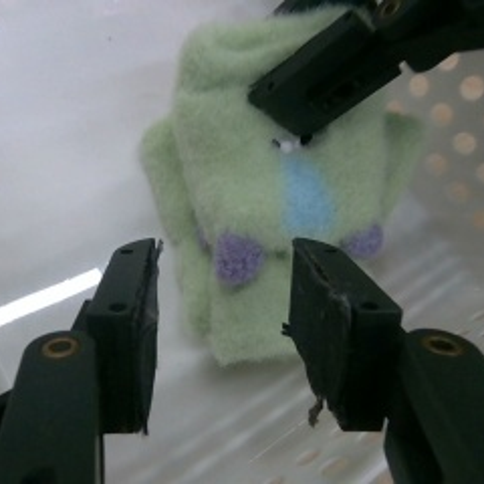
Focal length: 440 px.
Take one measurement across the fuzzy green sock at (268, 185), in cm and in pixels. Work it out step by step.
Physical span ≈ 9.7 cm
Endpoints: (161, 214), (418, 145)
Span in pixels = sqrt((418 - 161)^2 + (214 - 145)^2) = 266 px
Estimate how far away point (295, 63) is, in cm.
12.6
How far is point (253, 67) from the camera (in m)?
0.14
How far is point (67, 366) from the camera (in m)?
0.06
